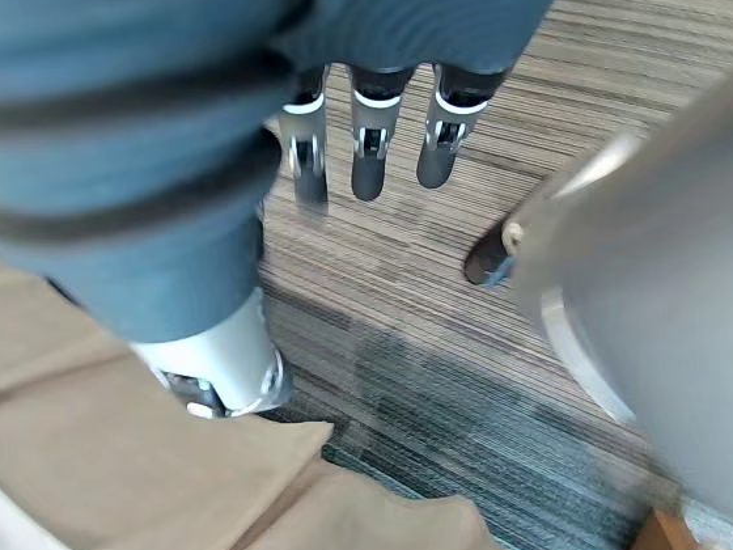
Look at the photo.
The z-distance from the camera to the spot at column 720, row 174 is 102 mm.
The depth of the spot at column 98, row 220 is 67 mm.
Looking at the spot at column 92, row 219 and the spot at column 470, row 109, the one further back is the spot at column 470, row 109.
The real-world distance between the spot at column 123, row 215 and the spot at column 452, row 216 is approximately 560 mm.
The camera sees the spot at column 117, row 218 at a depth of 68 mm.
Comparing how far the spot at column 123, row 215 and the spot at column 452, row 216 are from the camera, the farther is the spot at column 452, row 216.
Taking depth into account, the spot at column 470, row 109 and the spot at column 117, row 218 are 106 mm apart.
